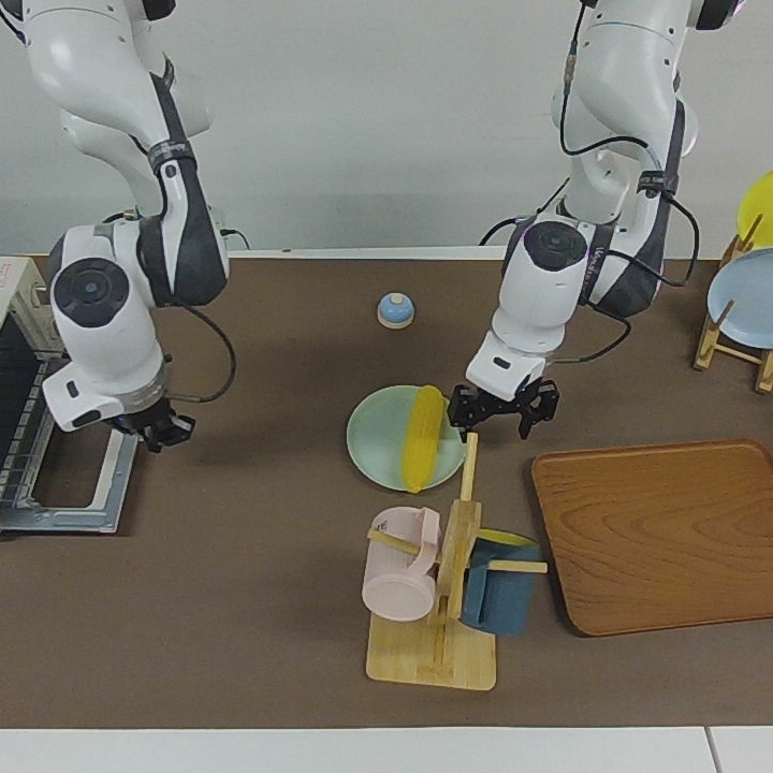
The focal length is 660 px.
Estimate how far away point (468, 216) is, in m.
1.950
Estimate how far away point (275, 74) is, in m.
1.588
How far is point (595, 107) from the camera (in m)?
0.792
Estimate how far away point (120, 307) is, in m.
0.621
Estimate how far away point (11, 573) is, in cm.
88.6
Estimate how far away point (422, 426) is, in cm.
97.9
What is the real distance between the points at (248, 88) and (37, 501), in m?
1.141
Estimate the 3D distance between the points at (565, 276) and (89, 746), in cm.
76.1
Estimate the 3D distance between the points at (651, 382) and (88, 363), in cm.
85.3
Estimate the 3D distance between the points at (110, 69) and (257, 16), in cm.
92.7
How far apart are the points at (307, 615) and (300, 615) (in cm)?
1.0
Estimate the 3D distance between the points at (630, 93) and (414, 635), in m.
0.697
